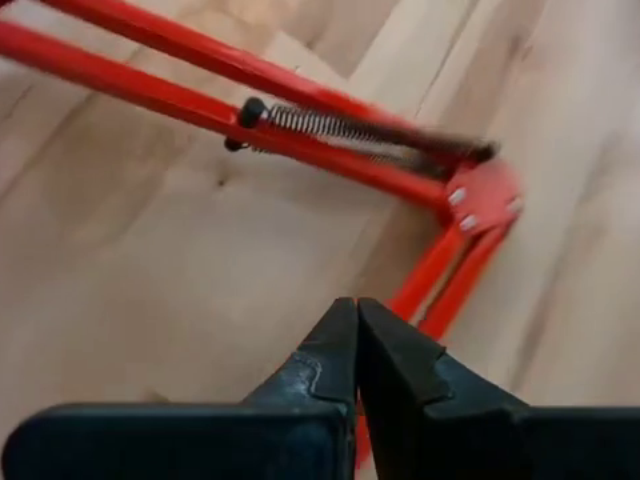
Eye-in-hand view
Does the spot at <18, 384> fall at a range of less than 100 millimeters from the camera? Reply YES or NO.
NO.

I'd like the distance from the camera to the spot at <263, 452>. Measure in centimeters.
It's about 3.5 centimeters away.

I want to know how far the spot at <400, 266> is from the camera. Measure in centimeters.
Approximately 22.5 centimeters.

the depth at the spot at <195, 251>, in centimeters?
The depth is 19.3 centimeters.

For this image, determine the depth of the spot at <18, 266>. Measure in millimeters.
Roughly 169 millimeters.

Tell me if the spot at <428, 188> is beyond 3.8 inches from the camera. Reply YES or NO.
YES.

